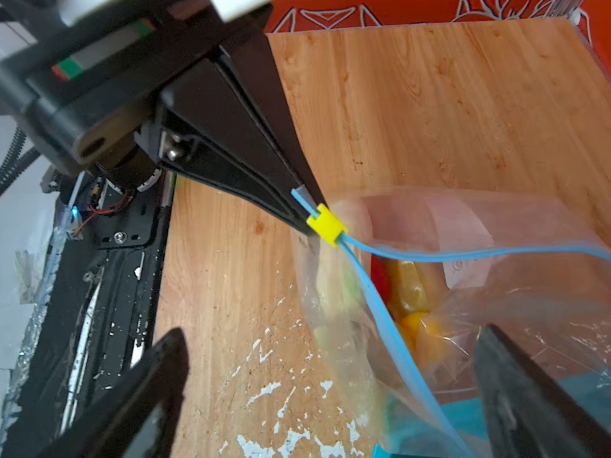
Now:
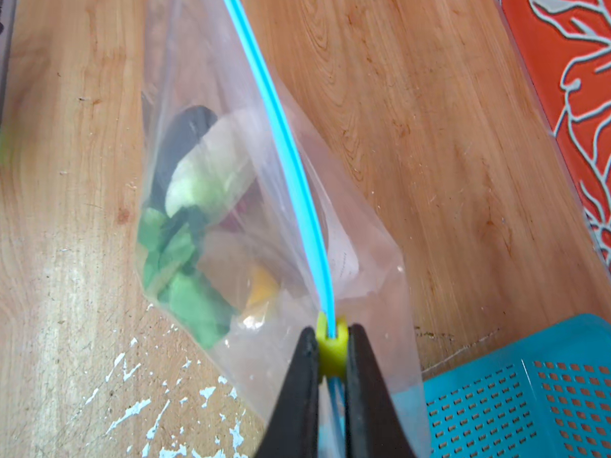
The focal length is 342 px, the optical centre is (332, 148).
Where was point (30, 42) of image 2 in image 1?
hidden
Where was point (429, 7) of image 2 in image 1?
[515, 54]
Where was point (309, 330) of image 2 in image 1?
moved
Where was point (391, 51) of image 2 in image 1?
[480, 94]
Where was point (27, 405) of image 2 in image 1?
[190, 370]
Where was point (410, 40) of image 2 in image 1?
[498, 83]
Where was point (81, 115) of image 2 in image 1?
hidden
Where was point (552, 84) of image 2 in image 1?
out of view
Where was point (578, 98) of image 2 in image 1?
out of view
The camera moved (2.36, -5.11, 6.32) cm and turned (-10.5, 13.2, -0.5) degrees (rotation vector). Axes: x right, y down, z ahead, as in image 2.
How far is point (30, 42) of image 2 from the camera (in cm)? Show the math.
In image 1: hidden, so can't triangulate
Depth ~ 39.7 cm
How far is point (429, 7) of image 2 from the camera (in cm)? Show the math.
In image 1: (515, 54)
Lens distortion: small, but non-square pixels can throw off triangulation
Depth ~ 57.1 cm
